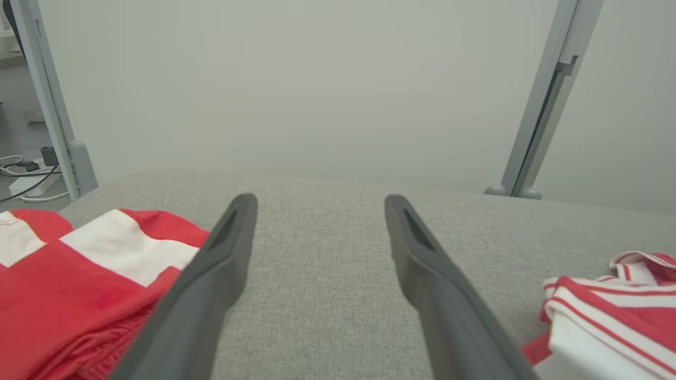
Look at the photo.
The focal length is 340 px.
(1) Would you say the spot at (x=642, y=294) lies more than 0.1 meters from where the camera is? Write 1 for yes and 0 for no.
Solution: 1
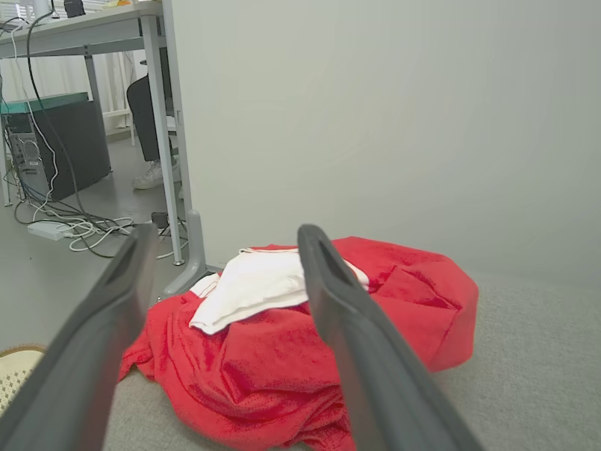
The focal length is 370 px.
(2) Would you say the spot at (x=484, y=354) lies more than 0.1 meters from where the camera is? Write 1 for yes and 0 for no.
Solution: 1
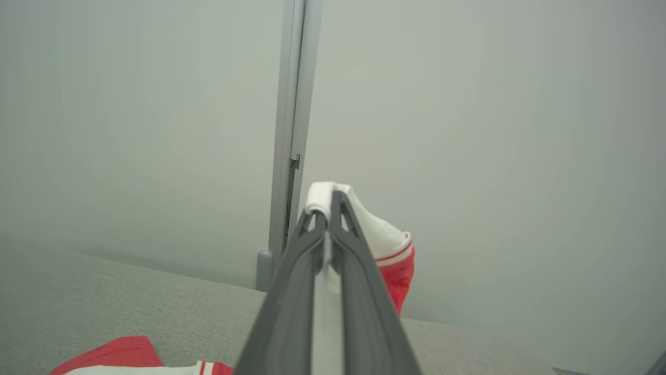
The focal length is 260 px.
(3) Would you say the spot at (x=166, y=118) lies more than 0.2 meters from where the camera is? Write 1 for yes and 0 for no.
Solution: 1
